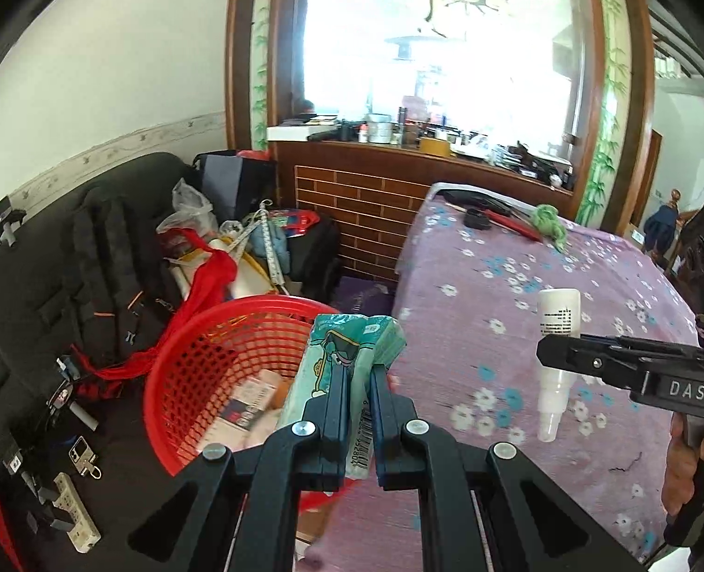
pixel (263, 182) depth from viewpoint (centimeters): 110.2
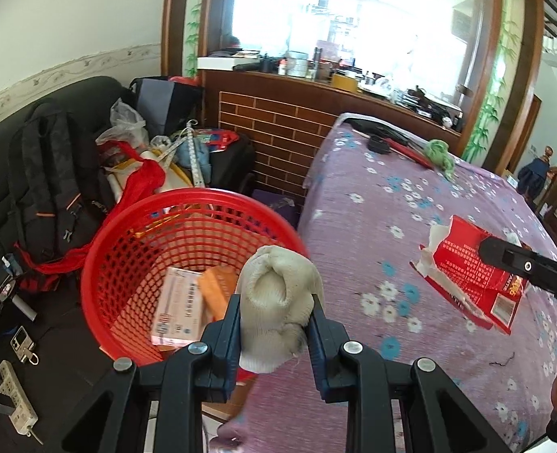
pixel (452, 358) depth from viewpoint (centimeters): 18.9
